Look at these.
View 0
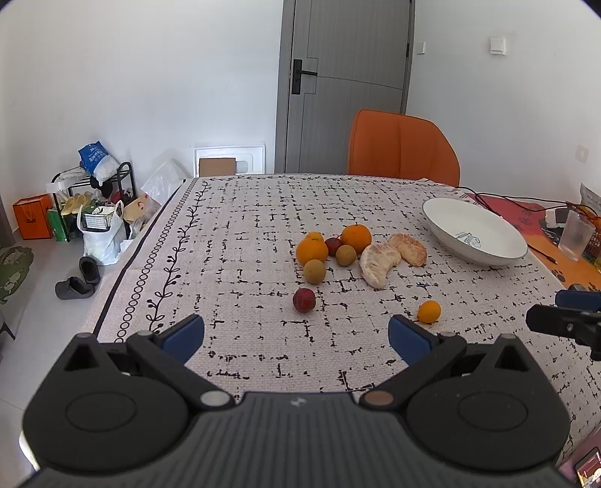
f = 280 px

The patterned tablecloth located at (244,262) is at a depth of thirty-four centimetres.
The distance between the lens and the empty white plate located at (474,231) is forty-five centimetres.
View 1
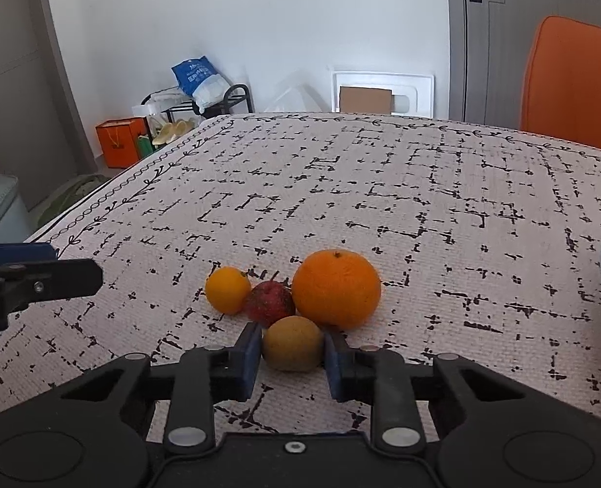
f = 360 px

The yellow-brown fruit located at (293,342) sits thirteen centimetres from the camera.
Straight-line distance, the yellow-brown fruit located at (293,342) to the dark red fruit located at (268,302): five centimetres.
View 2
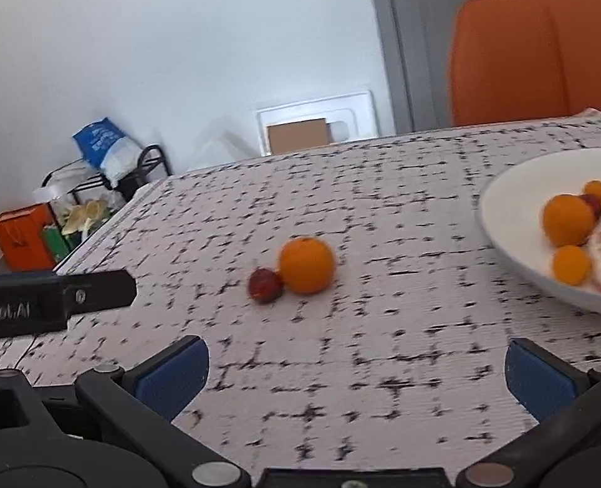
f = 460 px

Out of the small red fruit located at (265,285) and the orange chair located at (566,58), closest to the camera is the small red fruit.
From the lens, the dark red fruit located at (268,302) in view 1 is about seventeen centimetres away.
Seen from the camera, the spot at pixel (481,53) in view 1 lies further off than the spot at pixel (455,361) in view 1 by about one hundred fifteen centimetres.
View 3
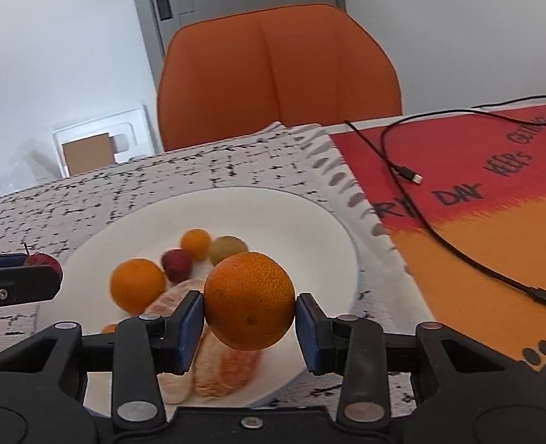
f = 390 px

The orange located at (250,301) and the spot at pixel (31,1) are one hundred eighty-two centimetres apart.
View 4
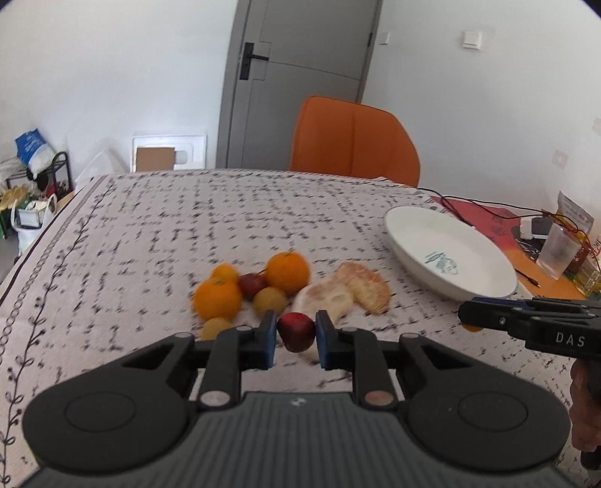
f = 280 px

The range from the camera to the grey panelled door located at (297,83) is one hundred forty-eight centimetres.
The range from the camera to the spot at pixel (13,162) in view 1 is one hundred eighty-three centimetres.
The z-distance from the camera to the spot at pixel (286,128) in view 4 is one hundred sixty-three centimetres.
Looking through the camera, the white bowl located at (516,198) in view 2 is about thirty-two centimetres away.
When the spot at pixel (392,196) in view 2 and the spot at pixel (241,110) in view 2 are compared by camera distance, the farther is the spot at pixel (241,110) in view 2.
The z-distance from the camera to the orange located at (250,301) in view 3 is thirteen centimetres.
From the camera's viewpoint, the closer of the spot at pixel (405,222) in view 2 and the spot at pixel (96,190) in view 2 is the spot at pixel (405,222) in view 2.
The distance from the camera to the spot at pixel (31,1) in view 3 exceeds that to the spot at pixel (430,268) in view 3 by ninety-eight centimetres.
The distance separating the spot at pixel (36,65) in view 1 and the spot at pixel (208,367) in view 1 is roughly two hundred seventy-nine centimetres.
